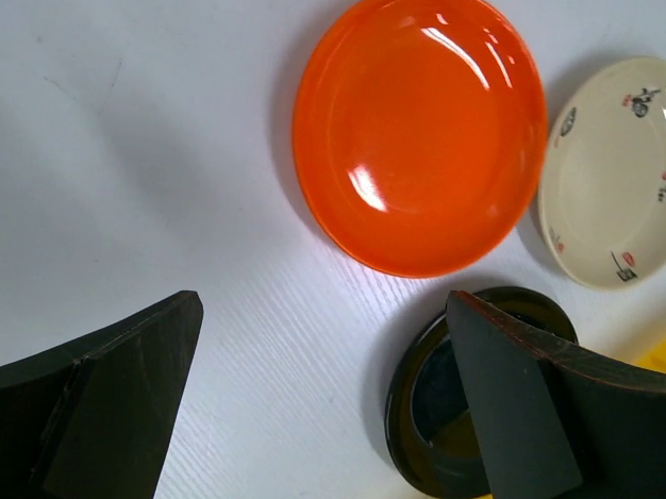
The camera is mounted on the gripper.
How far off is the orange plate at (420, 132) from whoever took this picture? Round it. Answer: The camera is separated from the orange plate at (420, 132) by 23 centimeters.
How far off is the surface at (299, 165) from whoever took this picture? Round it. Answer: The camera is separated from the surface at (299, 165) by 21 centimeters.
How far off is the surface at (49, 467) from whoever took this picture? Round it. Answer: The camera is separated from the surface at (49, 467) by 7 centimeters.
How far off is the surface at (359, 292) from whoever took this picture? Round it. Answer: The camera is separated from the surface at (359, 292) by 24 centimeters.
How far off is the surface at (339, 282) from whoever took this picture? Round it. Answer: The camera is separated from the surface at (339, 282) by 24 centimeters.
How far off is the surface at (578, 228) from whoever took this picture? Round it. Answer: The camera is separated from the surface at (578, 228) by 28 centimeters.
